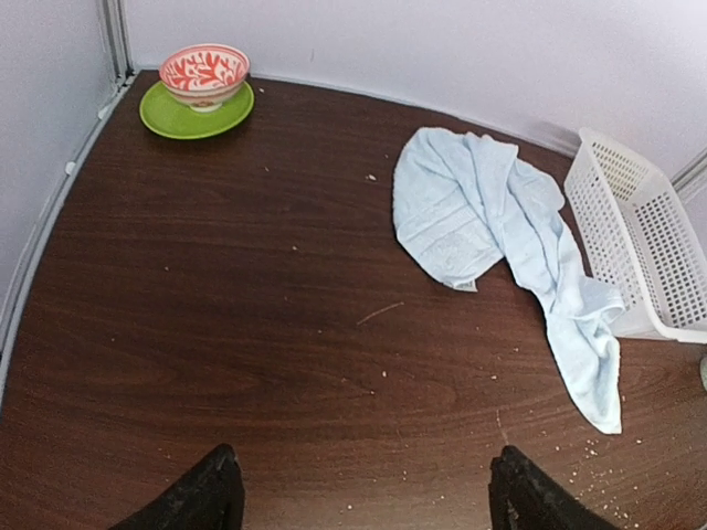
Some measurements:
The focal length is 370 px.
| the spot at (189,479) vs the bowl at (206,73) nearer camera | The spot at (189,479) |
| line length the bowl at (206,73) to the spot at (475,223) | 0.413 meters |
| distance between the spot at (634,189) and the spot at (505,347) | 0.472 meters |
